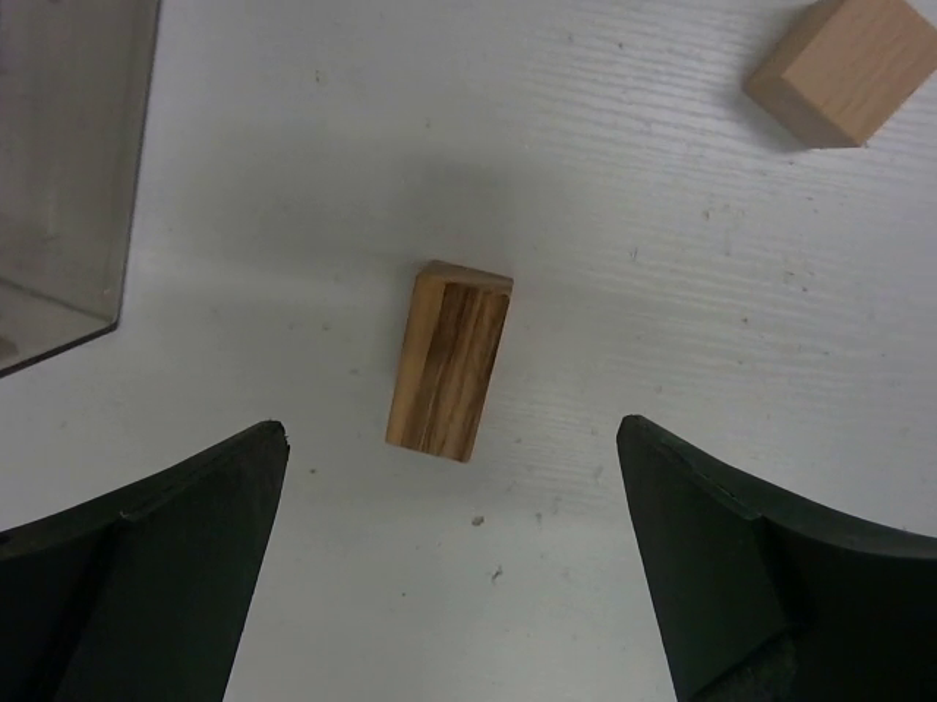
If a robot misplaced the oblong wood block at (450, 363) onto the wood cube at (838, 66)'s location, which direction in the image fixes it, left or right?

left

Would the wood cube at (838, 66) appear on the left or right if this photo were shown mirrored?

left

